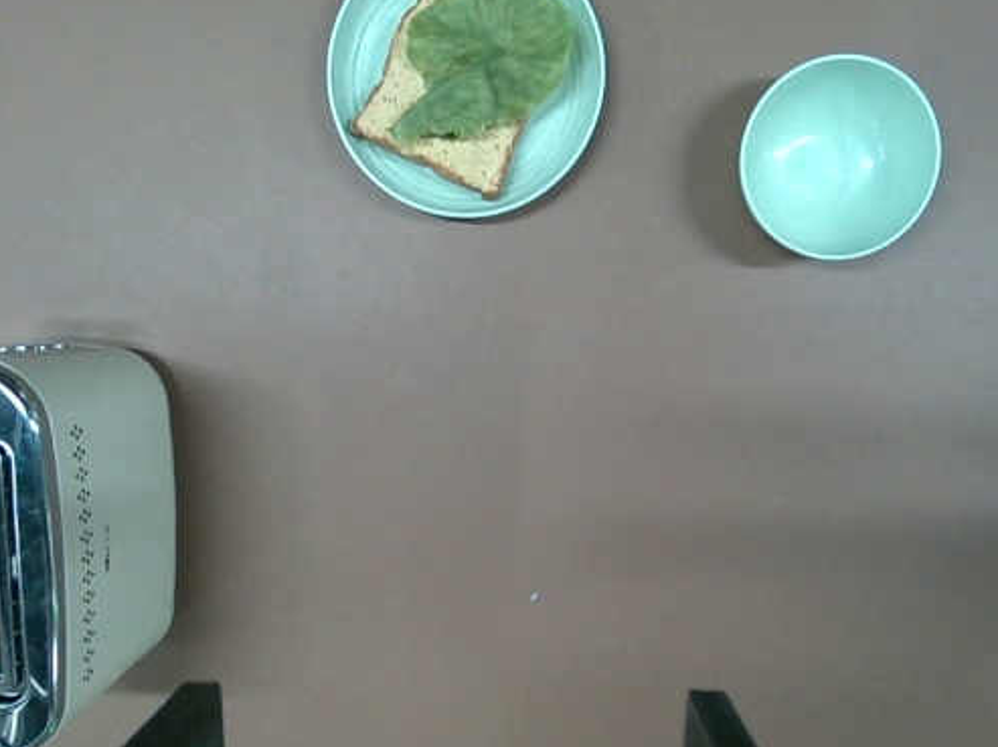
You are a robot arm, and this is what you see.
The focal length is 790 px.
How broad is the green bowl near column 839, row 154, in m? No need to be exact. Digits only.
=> 0.13
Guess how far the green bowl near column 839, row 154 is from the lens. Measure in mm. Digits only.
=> 565
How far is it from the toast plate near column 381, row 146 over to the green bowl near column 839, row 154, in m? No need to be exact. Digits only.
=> 0.33
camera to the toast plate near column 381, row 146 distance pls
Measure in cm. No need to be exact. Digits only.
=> 57
